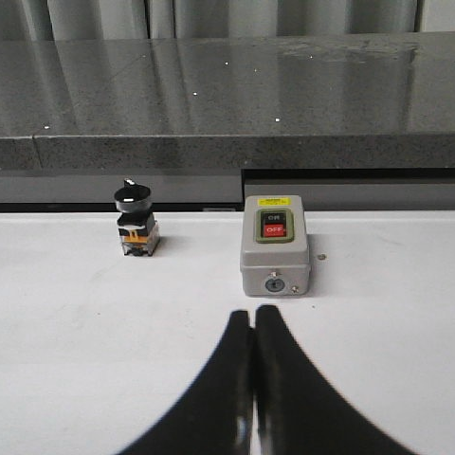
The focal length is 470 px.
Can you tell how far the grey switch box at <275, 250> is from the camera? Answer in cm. It's about 38.3cm away.
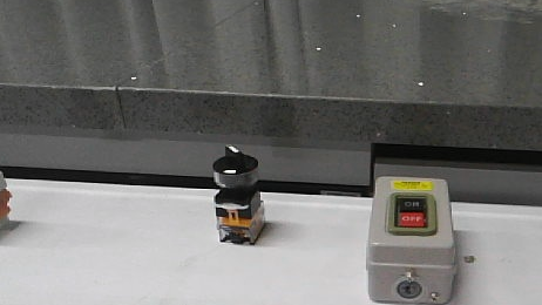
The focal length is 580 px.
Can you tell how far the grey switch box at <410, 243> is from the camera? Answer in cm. It's about 37.2cm away.
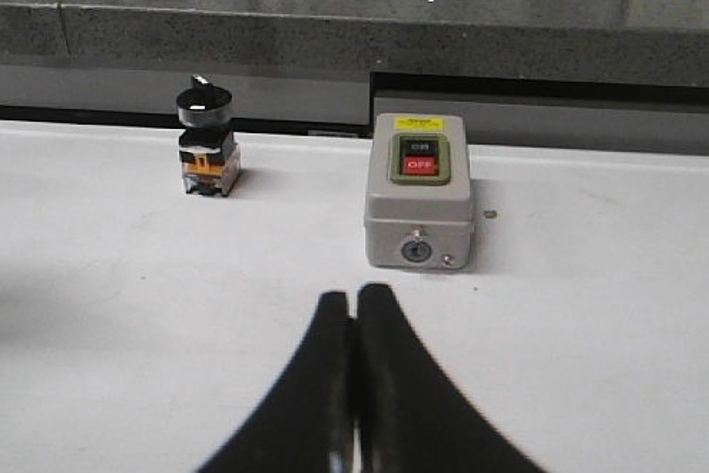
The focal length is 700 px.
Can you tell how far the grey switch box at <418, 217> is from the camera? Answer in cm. It's about 37.4cm away.
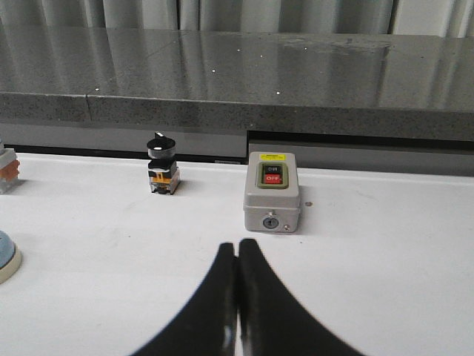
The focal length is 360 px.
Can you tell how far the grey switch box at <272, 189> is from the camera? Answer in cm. It's about 38.1cm away.
